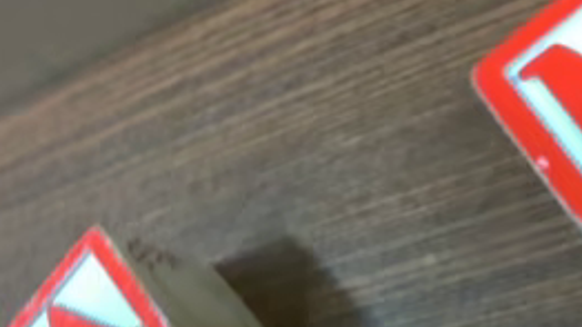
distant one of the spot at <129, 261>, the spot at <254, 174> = spot at <254, 174>
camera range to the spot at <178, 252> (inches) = 6.3
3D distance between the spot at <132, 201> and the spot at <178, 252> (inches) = 0.8
